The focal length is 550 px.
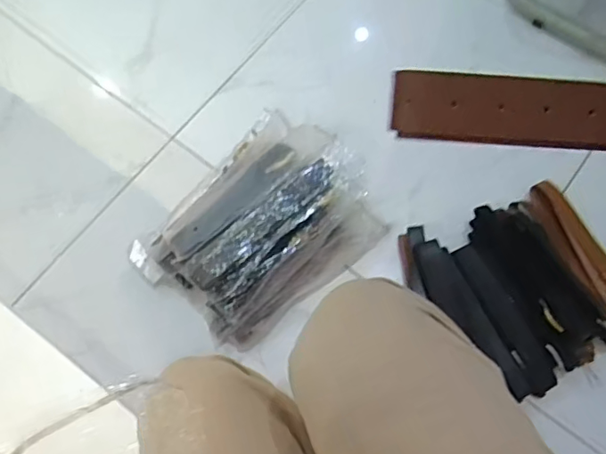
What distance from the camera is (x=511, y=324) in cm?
83.1

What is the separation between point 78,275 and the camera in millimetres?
891

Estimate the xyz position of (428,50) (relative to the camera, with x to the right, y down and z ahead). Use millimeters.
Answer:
(261, -368, 1139)

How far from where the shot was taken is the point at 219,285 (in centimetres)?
82.3

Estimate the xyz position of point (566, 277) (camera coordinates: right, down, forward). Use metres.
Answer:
(0.417, 0.080, 0.856)

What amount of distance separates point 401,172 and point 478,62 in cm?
35.4

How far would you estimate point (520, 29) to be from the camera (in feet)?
3.460

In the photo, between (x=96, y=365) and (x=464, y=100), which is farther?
(x=96, y=365)

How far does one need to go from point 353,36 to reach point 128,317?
0.693 meters

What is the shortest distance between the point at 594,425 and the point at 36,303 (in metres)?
0.864

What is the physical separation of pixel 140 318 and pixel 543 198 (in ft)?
2.228

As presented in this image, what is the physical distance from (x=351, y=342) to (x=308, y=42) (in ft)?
2.906

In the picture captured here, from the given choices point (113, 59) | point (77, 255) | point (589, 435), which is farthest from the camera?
point (113, 59)

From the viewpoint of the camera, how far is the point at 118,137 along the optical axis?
102.7 centimetres

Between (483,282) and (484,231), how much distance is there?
8.1 cm

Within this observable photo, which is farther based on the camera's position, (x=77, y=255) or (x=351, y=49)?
(x=351, y=49)

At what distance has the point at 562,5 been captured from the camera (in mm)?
1148

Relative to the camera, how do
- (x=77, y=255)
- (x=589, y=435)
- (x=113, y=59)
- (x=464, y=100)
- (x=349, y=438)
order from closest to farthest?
1. (x=464, y=100)
2. (x=349, y=438)
3. (x=589, y=435)
4. (x=77, y=255)
5. (x=113, y=59)

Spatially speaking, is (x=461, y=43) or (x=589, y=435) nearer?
(x=589, y=435)

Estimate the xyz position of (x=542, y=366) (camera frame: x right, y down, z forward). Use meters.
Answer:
(0.359, 0.209, 0.813)

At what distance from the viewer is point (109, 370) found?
856mm

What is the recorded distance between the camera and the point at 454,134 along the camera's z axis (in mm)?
293

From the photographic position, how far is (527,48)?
3.464 feet
